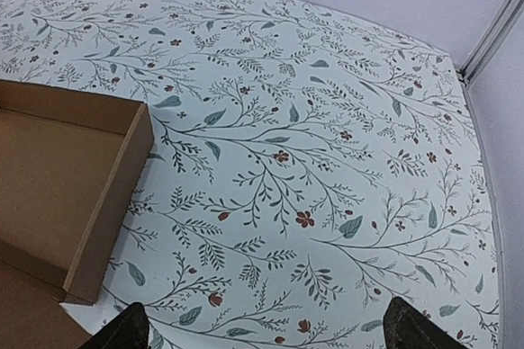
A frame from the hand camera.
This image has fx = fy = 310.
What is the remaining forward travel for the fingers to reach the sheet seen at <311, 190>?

~21.3 cm

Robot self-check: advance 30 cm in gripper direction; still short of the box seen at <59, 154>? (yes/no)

no

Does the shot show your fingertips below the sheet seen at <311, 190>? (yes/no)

yes

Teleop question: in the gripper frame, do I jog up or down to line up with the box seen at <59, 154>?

down

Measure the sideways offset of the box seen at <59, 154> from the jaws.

left by 22.8 cm

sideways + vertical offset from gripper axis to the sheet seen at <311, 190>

right by 5.2 cm; down by 7.3 cm

